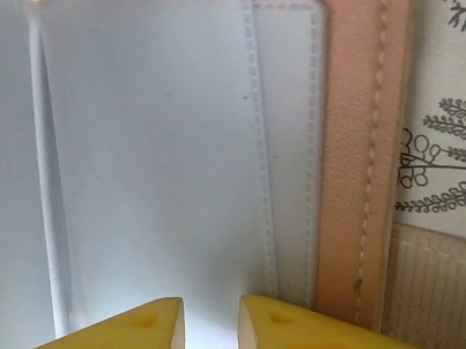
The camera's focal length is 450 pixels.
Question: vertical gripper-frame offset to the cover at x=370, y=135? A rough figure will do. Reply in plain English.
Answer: Looks like 42 mm up.

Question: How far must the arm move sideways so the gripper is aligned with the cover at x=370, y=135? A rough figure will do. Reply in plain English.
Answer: 25 mm right, approximately.

